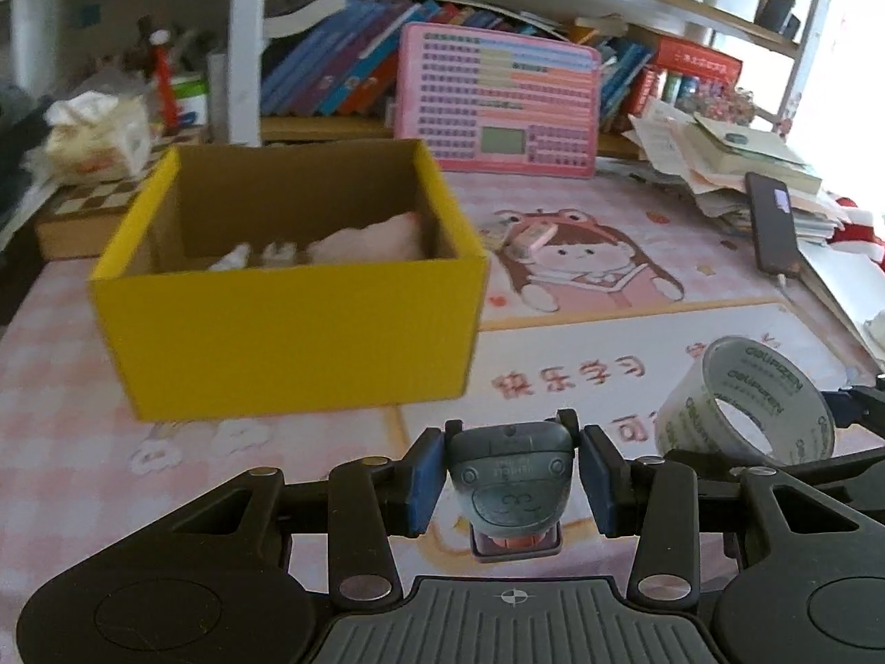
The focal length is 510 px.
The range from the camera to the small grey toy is 128 mm.
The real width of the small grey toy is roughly 31 mm.
